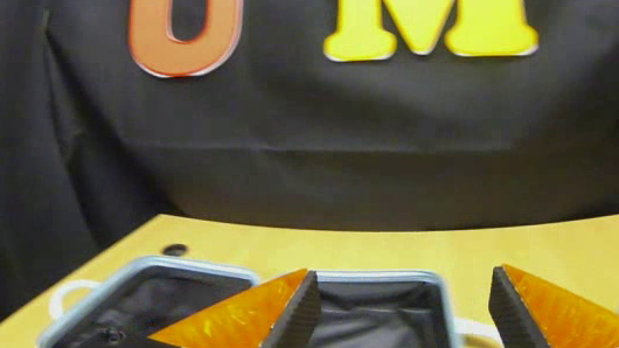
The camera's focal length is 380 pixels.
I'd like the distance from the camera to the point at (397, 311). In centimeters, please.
42.2cm
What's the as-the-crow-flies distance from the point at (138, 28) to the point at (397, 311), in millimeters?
753mm
